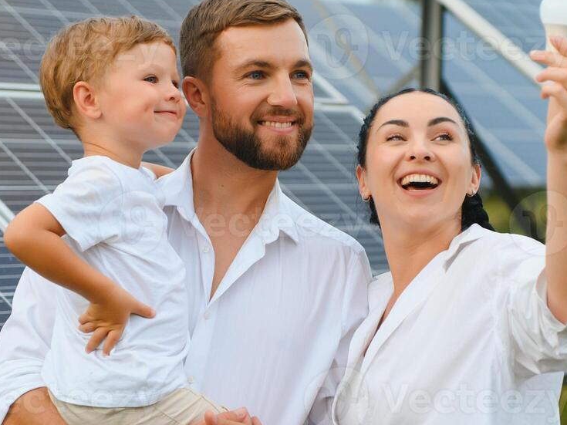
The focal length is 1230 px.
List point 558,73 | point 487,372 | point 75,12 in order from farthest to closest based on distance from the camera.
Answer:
point 75,12, point 487,372, point 558,73

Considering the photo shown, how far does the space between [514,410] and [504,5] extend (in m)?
4.37

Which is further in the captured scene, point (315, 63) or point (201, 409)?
point (315, 63)

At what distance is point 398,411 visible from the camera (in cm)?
296

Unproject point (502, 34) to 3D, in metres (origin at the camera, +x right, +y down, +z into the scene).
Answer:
(1.13, -0.92, 6.31)

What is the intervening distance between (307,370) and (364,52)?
25.8 ft

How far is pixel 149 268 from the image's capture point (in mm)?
3049

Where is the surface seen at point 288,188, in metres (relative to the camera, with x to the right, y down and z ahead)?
(0.02, -0.10, 4.96)

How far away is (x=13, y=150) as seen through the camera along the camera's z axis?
468cm

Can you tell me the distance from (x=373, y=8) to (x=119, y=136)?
10479 mm

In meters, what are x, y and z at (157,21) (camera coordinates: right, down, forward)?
(-0.58, -0.88, 5.79)

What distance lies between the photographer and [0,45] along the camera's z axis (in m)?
5.30

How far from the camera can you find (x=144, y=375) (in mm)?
2940

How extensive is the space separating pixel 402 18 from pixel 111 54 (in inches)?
411

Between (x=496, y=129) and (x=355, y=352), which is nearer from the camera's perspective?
(x=355, y=352)

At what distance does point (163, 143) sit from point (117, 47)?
0.27 meters

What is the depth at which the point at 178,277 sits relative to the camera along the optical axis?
10.2 ft

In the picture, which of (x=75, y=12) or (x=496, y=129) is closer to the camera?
(x=75, y=12)

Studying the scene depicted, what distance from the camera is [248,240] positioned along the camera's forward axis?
331 centimetres

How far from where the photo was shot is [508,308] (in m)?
2.79

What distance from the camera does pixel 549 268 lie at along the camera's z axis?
2.56 meters

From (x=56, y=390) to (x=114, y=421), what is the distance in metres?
0.16

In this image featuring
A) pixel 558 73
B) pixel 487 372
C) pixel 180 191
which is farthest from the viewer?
pixel 180 191
